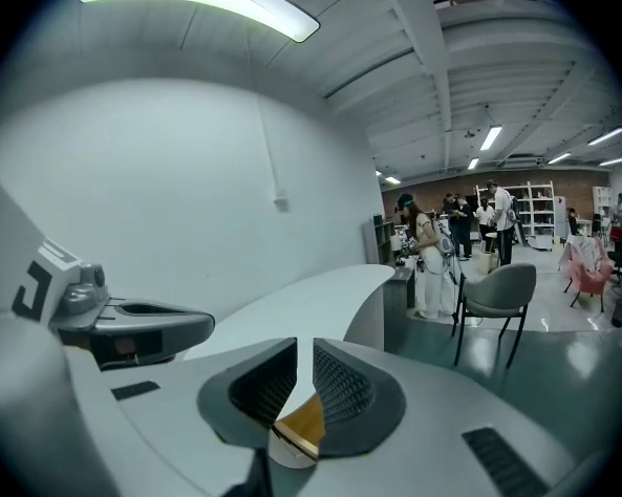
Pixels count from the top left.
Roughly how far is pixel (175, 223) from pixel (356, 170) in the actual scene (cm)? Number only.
184.9
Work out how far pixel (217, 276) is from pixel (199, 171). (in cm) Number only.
53.8
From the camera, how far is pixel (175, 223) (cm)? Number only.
58.3
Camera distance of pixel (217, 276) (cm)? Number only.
70.6
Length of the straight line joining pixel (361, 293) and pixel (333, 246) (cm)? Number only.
70.1
